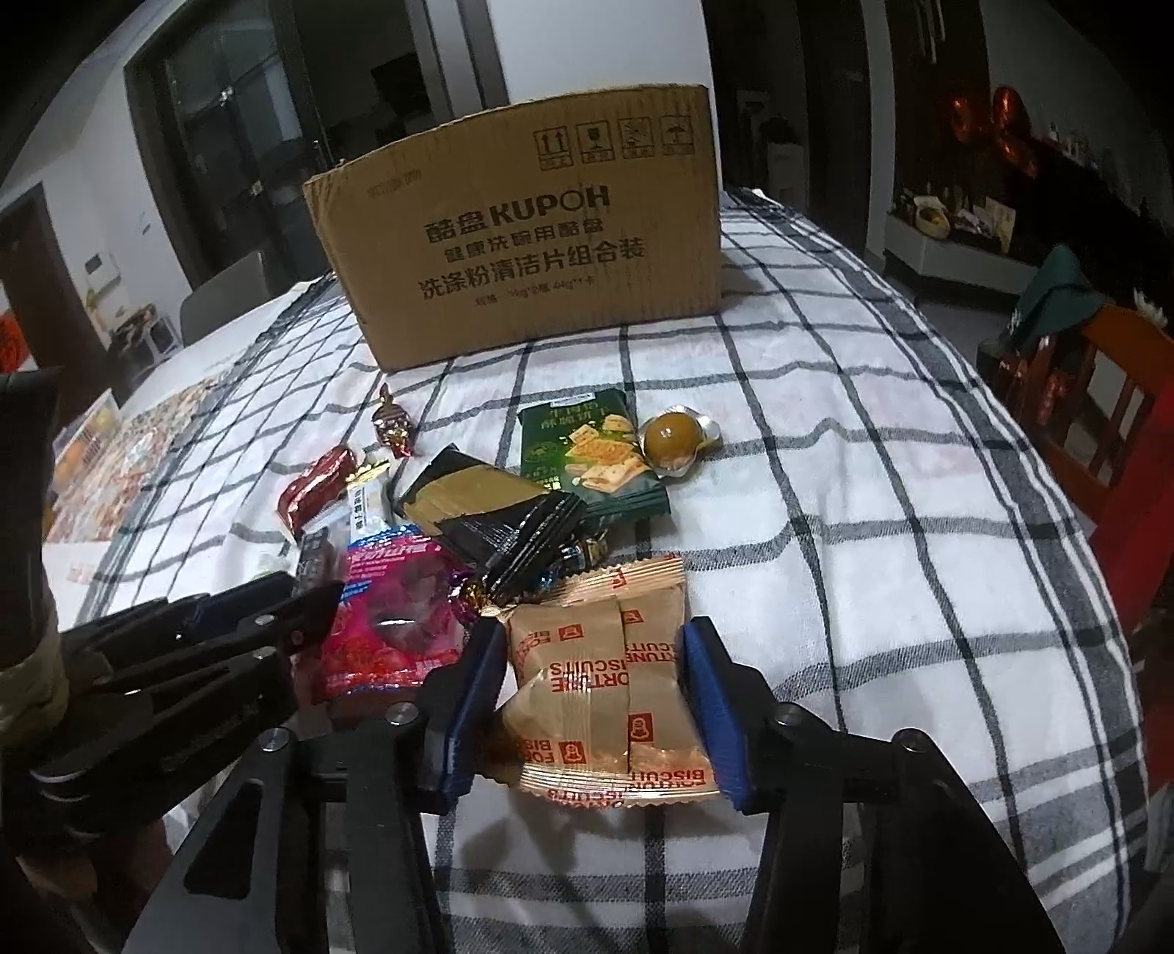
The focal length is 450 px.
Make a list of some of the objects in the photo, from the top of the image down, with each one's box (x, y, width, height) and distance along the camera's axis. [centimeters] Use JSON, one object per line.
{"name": "cardboard box", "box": [304, 86, 417, 284], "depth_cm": 21.2}
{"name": "green cracker packet", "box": [519, 388, 151, 140], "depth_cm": 17.2}
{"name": "round brown candy", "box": [643, 412, 61, 59], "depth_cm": 18.1}
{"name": "black snack packet", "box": [396, 445, 189, 160], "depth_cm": 14.0}
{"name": "red wrapped candy", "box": [276, 445, 81, 95], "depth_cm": 20.0}
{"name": "white candy wrapper", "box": [347, 461, 51, 83], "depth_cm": 18.5}
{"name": "red wrapped candy", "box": [321, 530, 144, 169], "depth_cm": 13.1}

